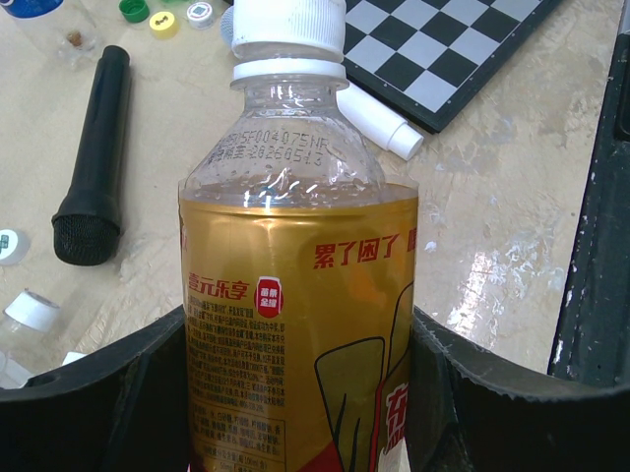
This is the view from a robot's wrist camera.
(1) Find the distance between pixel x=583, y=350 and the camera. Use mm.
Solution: It's roughly 278 mm from the lens.
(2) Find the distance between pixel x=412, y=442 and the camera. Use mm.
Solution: It's roughly 113 mm from the lens.
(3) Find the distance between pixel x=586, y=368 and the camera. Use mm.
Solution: It's roughly 273 mm from the lens.
